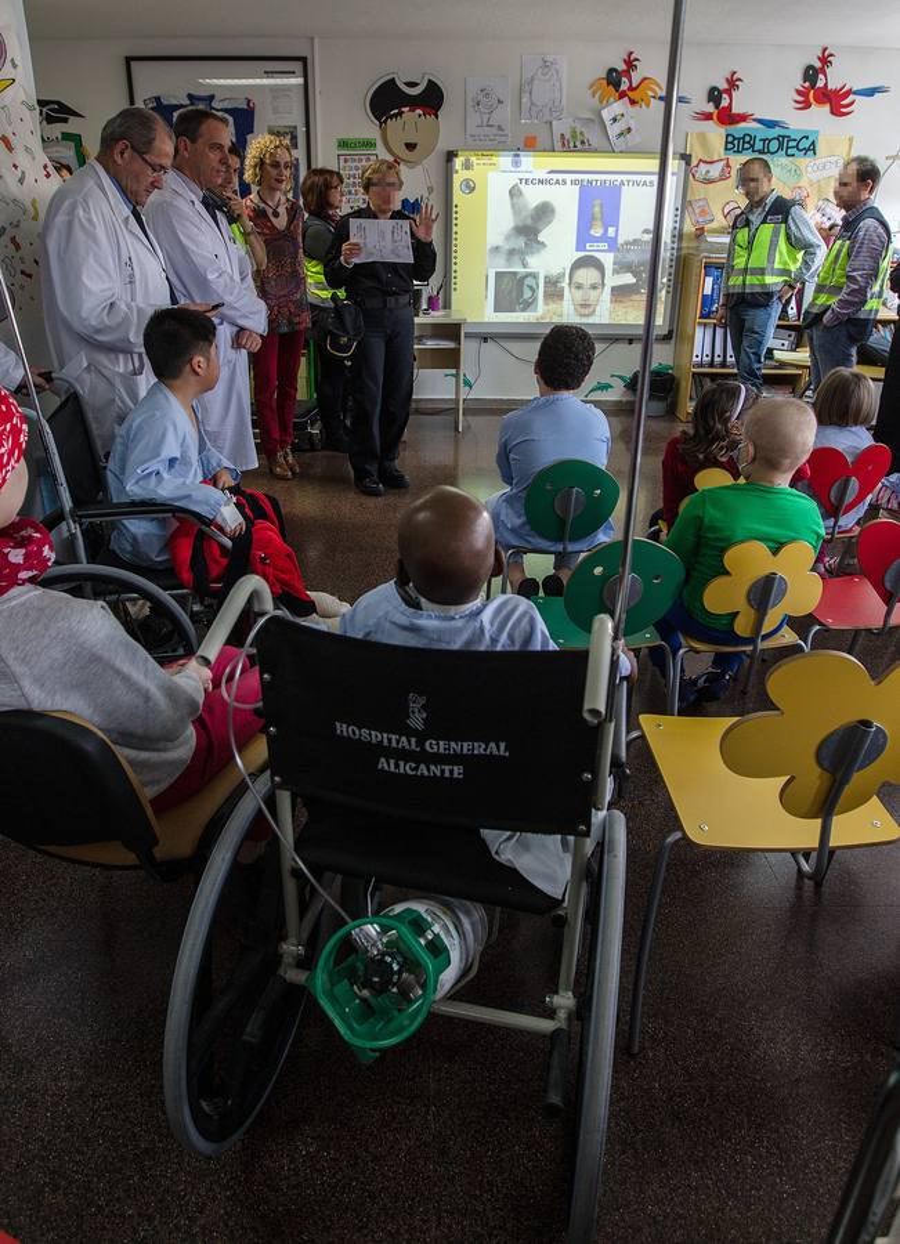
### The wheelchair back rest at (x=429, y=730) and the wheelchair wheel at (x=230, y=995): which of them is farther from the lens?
the wheelchair wheel

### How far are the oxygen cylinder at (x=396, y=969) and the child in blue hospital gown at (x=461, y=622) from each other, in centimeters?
53 cm

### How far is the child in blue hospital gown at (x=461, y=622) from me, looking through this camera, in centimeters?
180 cm

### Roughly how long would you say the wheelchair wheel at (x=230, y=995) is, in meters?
0.61 m

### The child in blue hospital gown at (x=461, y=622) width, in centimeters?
30 cm

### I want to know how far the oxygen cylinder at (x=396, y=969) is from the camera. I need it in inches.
66 in

